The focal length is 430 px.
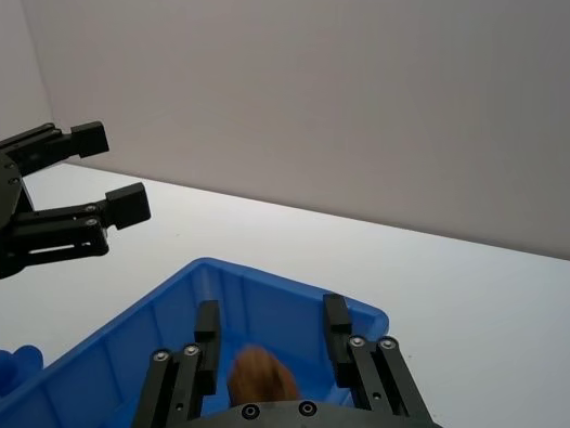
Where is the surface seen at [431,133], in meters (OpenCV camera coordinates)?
(0.170, -0.094, 0.504)

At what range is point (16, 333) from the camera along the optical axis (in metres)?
0.411

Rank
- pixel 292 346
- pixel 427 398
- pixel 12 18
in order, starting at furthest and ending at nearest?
1. pixel 12 18
2. pixel 292 346
3. pixel 427 398

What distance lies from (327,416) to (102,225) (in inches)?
5.28

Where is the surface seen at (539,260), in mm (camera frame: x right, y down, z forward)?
(277, 51, 481)

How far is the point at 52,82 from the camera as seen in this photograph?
79.7 centimetres

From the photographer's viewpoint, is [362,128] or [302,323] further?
[362,128]

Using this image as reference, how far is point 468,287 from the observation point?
17.61 inches

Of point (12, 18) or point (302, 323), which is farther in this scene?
point (12, 18)

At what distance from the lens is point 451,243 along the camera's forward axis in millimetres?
521

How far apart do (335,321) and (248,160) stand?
0.514 metres

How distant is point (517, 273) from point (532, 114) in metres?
0.166

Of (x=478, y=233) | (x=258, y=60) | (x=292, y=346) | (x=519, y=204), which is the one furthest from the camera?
(x=258, y=60)

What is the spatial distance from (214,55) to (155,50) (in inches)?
4.34

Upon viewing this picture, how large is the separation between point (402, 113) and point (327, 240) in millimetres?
177

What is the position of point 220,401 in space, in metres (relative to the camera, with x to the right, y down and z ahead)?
(-0.048, 0.140, 0.319)

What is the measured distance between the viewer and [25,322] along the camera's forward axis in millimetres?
426

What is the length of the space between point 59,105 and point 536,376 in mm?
871

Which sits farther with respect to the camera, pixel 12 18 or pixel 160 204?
pixel 12 18

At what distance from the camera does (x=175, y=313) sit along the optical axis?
1.175ft

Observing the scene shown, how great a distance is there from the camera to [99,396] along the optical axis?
301 mm

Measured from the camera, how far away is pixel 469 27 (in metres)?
0.441

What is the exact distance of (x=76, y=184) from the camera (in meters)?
0.744
